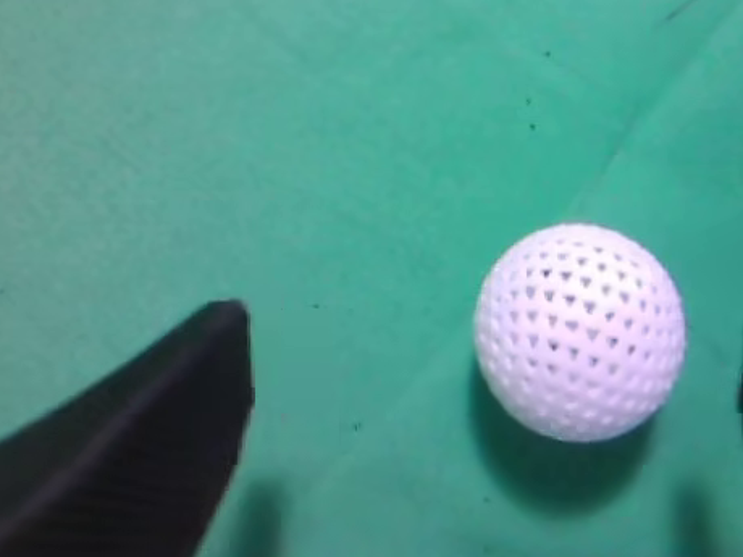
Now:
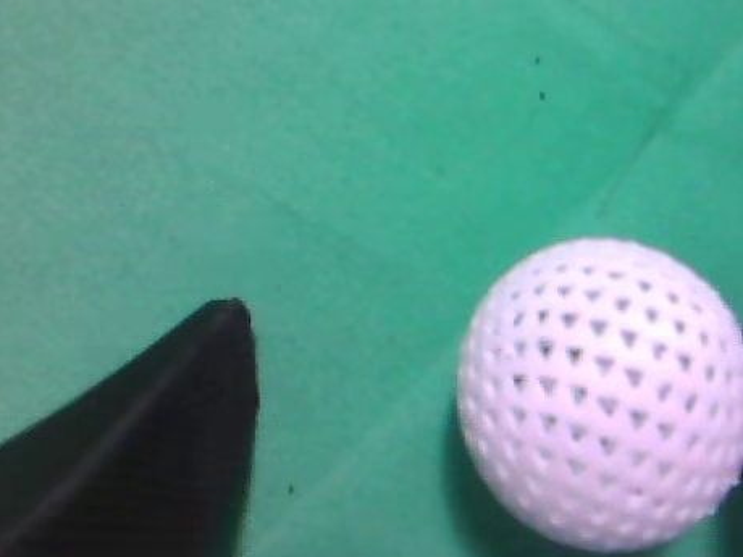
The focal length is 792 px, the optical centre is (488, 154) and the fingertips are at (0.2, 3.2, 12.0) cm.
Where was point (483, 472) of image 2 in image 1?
[493, 386]
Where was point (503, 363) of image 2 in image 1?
[503, 305]
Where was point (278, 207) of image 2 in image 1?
[344, 216]
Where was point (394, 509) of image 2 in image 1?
[434, 437]
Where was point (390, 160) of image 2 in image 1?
[423, 178]
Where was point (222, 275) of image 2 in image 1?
[304, 267]
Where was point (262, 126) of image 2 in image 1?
[331, 157]
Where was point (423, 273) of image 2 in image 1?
[450, 259]
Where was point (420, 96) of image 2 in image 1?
[444, 130]
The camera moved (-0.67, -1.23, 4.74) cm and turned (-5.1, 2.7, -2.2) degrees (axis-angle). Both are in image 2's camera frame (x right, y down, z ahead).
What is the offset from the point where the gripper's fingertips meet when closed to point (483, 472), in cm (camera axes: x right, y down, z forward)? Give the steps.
Same point in image 1: (493, 386)
Lens distortion: small
Corrected for the turn = (493, 386) rotated by (5.1, -2.7, 2.2) degrees = (449, 311)
Disparity in y = 311 - 472 = -161 px
Pixels from centre = 311 - 154 = 157 px
Depth = (focal length * move down - pixels from centre * move ahead) / disparity = (792 * (-1.23) - 157 * 4.74) / (-161) = (-974.16 - 744.18) / (-161) = -1718.34 / (-161) = 10.7 cm
Right of the camera = (x - centre x) * depth / focal length = (483 - 488) * 10.7 / 792 = -0.1 cm
Down from the camera = (y - centre y) * depth / focal length = (472 - 154) * 10.7 / 792 = 4.3 cm
From the fingertips = (right, down, depth) - fingertips = (-0.1, 4.3, 10.7) - (0.2, 3.2, 12.0) = (-0.3, 1.1, -1.3) cm
If I closed now, would that point be between the fingertips? yes
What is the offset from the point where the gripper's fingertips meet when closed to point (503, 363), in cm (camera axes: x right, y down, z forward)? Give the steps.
Same point in image 1: (503, 305)
Lens distortion: small
Corrected for the turn = (503, 305) rotated by (5.1, -2.7, 2.2) degrees = (461, 233)
Disparity in y = 233 - 363 = -130 px
Pixels from centre = 233 - 154 = 79 px
Depth = (focal length * move down - pixels from centre * move ahead) / disparity = (792 * (-1.23) - 79 * 4.74) / (-130) = (-974.16 - 374.46) / (-130) = -1348.62 / (-130) = 10.4 cm
Right of the camera = (x - centre x) * depth / focal length = (503 - 488) * 10.4 / 792 = 0.2 cm
Down from the camera = (y - centre y) * depth / focal length = (363 - 154) * 10.4 / 792 = 2.7 cm
From the fingertips = (right, down, depth) - fingertips = (0.2, 2.7, 10.4) - (0.2, 3.2, 12.0) = (0.0, -0.5, -1.6) cm
If I closed now, would that point be between the fingertips? yes
